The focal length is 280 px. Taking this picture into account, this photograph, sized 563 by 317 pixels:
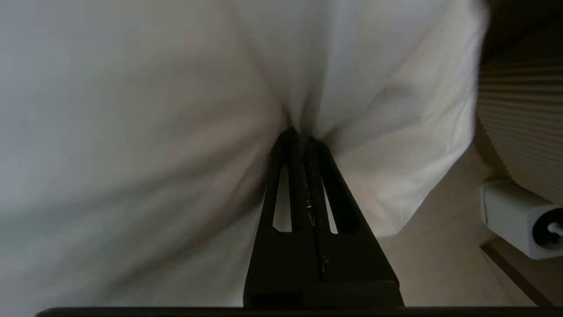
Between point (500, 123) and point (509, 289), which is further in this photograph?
point (509, 289)

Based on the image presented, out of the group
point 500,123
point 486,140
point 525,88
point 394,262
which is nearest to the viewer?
point 525,88

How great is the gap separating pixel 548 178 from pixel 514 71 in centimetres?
17.1

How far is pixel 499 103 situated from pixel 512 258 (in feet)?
1.19

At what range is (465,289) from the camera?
0.71m

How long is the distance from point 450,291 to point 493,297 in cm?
11.0

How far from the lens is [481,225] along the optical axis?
0.65 metres

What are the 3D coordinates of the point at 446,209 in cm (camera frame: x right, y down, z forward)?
(37.7, 11.7, 65.0)

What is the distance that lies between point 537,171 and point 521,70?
16.9 cm

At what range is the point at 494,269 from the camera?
684 millimetres

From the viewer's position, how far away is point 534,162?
416 mm

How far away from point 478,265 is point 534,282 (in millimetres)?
192

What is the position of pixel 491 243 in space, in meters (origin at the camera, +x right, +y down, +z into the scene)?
(0.483, 0.196, 0.650)

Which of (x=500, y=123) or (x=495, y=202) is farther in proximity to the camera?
(x=495, y=202)

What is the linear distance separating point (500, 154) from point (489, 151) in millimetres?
47

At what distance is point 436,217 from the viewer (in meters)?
0.66

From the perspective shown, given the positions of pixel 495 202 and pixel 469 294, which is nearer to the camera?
pixel 495 202

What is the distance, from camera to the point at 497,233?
60.2cm

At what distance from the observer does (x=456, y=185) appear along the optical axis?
0.63 metres

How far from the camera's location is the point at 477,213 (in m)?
0.65

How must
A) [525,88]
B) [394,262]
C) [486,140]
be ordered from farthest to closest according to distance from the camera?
[394,262] → [486,140] → [525,88]

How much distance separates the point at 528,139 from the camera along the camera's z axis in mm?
400

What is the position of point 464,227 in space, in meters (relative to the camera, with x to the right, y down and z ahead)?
(0.427, 0.162, 0.659)
